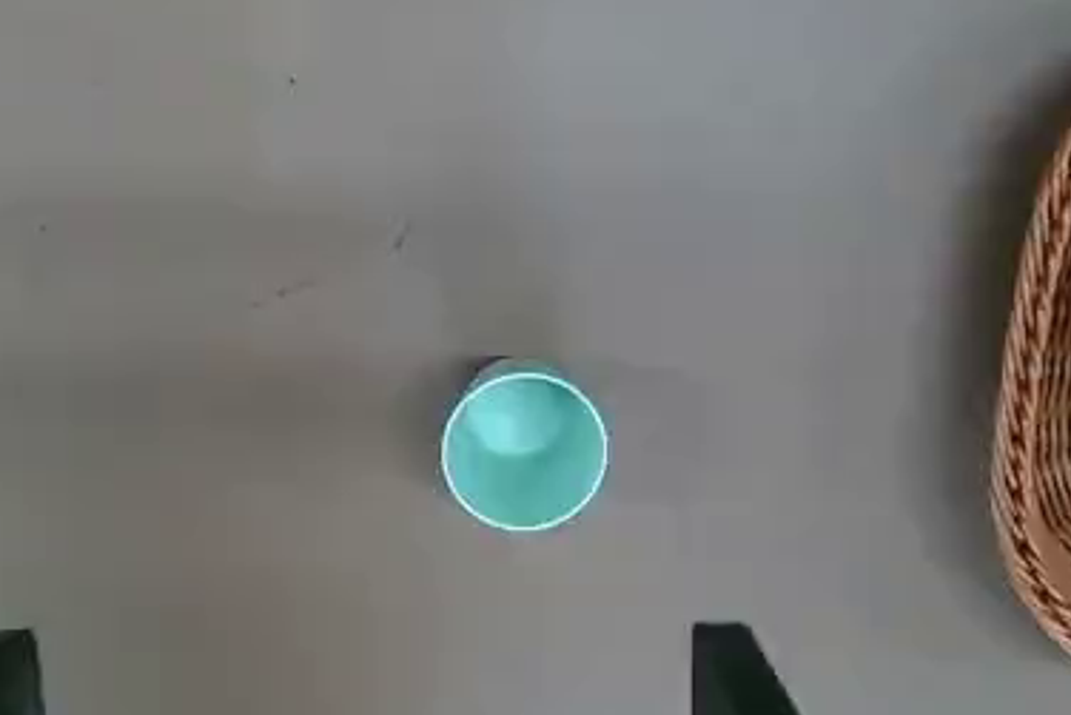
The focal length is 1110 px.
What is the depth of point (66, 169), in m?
0.592
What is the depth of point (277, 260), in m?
0.594
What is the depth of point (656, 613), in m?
0.609
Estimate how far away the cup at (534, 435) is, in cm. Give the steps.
True size ~ 8.5 cm
Edge pixels: (478, 520), (570, 383)
Size in pixels = sqrt((570 - 478)**2 + (520 - 383)**2) = 165 px
Distance = focal length * true size / size in pixels = 1110 * 8.5 / 165 = 57.2 cm
